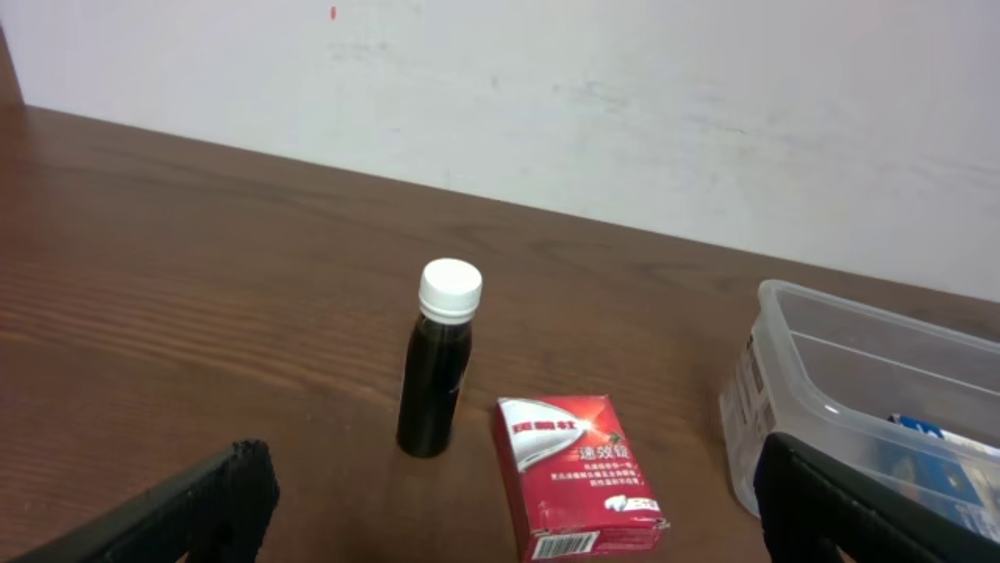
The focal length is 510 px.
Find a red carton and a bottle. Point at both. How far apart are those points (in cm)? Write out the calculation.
Red carton: at (585, 509), depth ≈ 24.4 cm
Bottle: at (439, 352), depth ≈ 25.1 cm
Offset across the image ≈ 10.3 cm
Depth offset = 25.1 − 24.4 = 0.7 cm
Straight-line distance = √(offset across the image² + depth offset²) = √(10.3² + 0.7²) = 10.3 cm
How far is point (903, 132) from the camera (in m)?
0.54
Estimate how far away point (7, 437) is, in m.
0.25
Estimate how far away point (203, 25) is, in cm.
50.8
